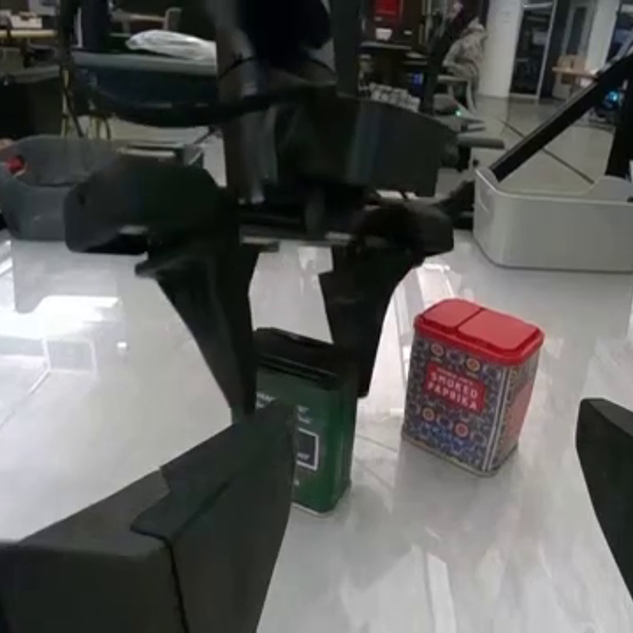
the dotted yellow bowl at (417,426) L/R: not visible
